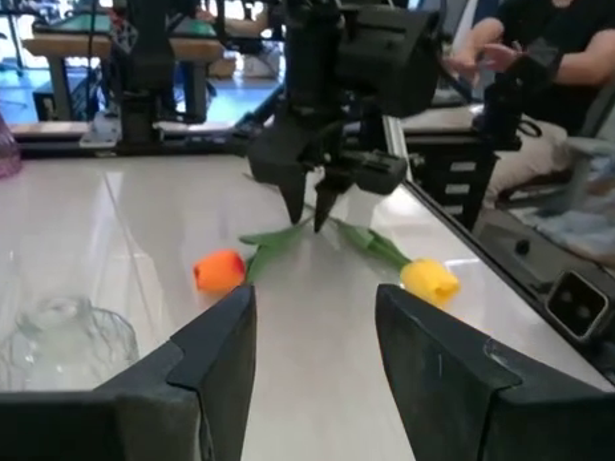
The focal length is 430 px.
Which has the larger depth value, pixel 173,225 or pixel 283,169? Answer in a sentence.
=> I think pixel 173,225.
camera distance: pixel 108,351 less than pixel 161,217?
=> yes
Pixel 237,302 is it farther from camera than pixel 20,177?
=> no
